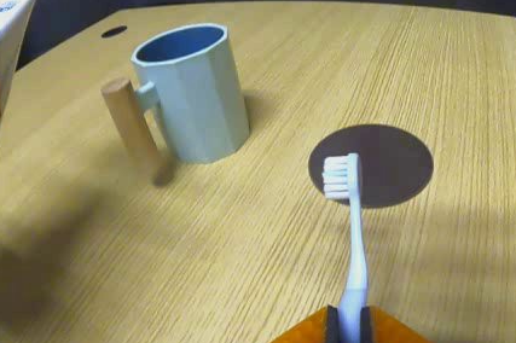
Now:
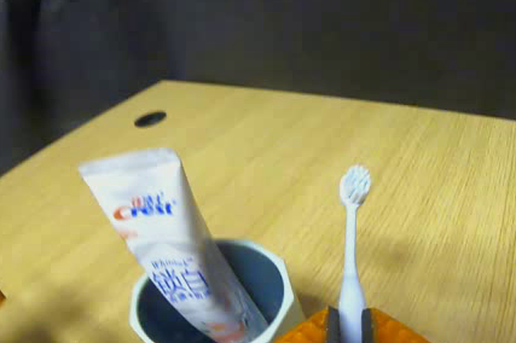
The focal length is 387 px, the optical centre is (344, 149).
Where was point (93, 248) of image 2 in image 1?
[84, 101]
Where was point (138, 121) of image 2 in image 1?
[104, 34]
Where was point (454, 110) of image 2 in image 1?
[351, 3]
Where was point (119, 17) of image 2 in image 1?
out of view
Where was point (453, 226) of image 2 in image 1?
[339, 55]
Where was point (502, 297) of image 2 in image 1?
[369, 84]
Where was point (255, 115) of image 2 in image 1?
[201, 17]
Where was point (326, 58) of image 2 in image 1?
out of view
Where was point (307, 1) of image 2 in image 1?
out of view
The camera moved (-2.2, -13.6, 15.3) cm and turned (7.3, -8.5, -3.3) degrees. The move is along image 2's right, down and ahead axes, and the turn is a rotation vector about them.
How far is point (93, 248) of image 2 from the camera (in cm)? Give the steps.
Match in image 1: (84, 101)
Lens distortion: too large to triangulate
Depth ~ 30.0 cm
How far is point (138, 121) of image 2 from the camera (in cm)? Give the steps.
Match in image 1: (104, 34)
Lens distortion: too large to triangulate
Depth ~ 53.5 cm
